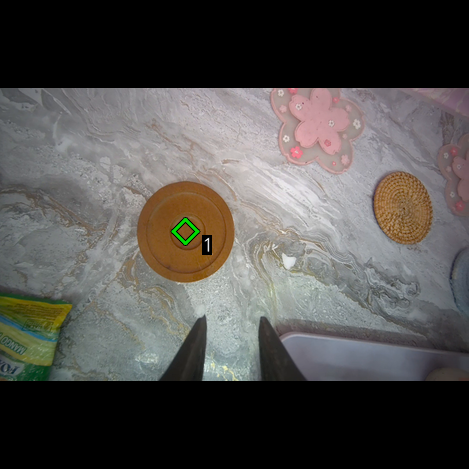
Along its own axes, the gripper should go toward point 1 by 2 in left and 0 in up.
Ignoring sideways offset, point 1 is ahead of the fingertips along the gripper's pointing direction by 4 in.
